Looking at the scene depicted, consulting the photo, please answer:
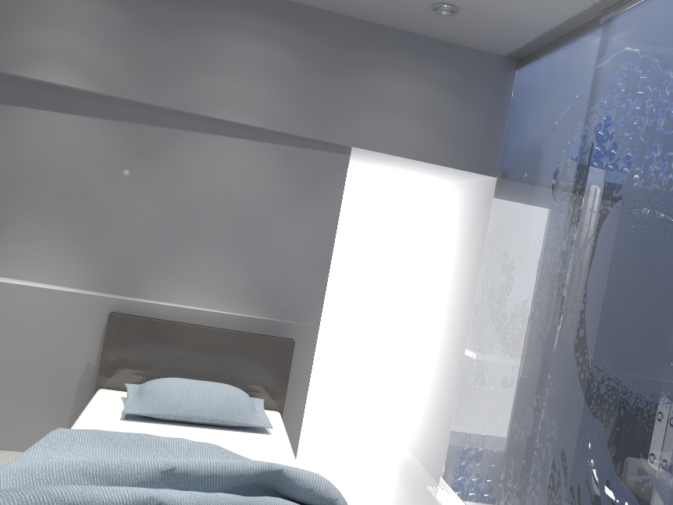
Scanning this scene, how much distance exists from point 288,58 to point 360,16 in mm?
493

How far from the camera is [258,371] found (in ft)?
12.8

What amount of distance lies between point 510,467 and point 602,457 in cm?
84

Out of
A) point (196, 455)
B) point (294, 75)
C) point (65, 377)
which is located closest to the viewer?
point (196, 455)

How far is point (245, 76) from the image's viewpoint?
4009 millimetres

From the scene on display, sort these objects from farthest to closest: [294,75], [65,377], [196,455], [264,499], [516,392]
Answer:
[294,75] > [65,377] > [516,392] > [196,455] > [264,499]

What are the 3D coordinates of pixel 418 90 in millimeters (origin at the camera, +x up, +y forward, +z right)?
(983, 4221, 501)

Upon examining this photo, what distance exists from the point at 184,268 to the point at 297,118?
1097 mm

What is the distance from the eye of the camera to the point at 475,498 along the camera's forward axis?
3807mm

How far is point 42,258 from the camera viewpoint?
12.8ft

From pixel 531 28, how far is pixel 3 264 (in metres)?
3.18

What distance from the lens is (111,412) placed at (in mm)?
3313

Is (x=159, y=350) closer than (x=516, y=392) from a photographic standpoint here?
No

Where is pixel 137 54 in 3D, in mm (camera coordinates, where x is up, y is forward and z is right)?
(1101, 3887, -1104)

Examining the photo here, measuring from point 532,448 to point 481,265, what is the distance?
137 cm

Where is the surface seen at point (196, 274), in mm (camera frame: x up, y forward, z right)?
(-128, 4057, -818)

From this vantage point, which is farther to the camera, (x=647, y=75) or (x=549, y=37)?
(x=549, y=37)

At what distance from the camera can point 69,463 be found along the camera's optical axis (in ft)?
7.44

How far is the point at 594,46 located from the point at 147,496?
286 cm

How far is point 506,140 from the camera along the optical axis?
4.28m

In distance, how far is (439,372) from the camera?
15.7ft

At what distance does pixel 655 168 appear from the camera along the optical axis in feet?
8.84
